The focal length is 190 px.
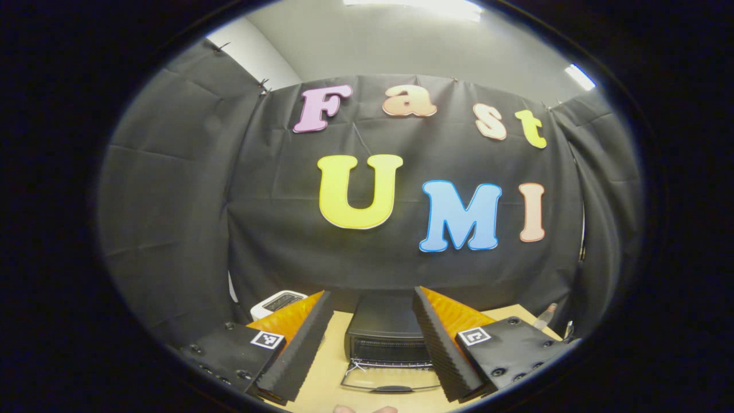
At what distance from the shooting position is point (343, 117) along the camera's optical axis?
76.2 cm

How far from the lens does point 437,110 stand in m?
0.70

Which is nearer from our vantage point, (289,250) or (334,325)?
(334,325)

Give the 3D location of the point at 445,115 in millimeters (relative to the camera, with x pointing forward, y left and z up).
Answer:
(690, -363, 507)

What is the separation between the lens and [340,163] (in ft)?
2.40

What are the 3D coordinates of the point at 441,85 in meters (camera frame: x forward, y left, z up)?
(0.705, -0.401, 0.765)

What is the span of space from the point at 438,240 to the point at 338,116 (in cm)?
77.0

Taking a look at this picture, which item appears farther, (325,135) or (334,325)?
(325,135)

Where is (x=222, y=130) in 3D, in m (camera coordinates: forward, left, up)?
(0.640, 0.763, 0.479)

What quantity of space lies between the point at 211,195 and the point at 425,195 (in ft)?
3.09

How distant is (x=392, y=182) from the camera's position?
2.294ft

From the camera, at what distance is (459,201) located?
657 mm

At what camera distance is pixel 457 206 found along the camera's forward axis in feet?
2.15

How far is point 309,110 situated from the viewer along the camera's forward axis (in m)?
0.80

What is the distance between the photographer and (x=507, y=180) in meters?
0.64

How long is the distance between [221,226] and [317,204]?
50.6 centimetres

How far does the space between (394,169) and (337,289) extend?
1.988ft

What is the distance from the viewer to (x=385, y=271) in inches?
26.72

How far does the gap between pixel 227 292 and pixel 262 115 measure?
3.674ft

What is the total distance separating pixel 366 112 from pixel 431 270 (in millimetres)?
841

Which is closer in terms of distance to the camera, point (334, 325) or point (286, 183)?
point (334, 325)
